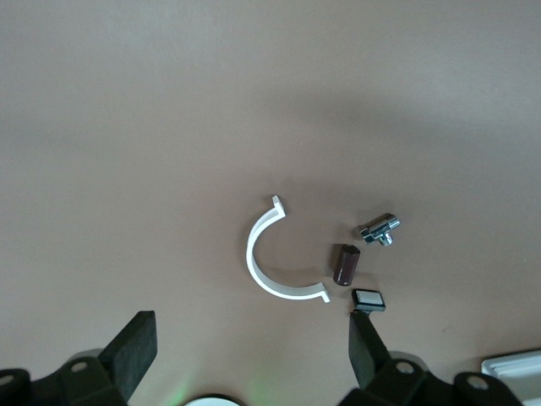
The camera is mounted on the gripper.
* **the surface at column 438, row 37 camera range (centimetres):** 40.4
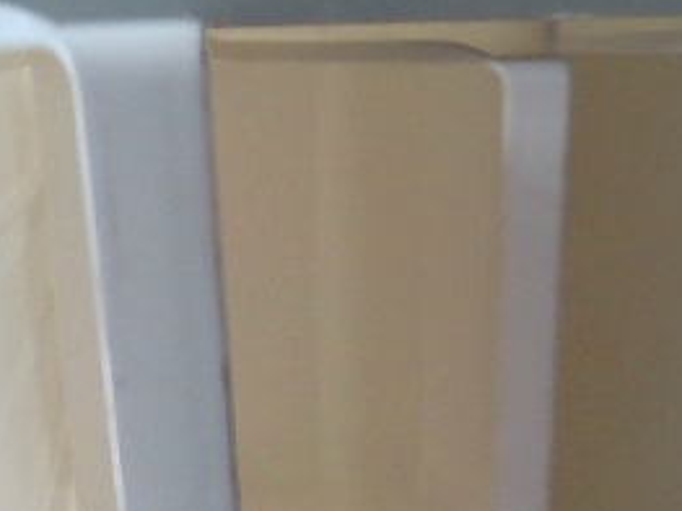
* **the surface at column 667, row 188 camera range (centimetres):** 24.6
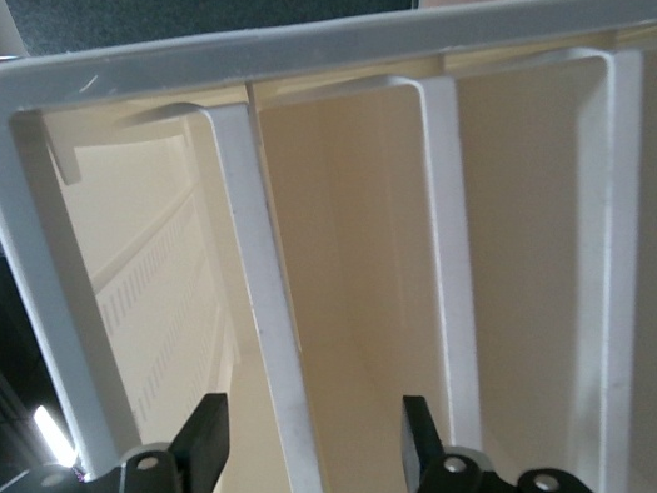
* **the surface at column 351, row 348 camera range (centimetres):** 48.5
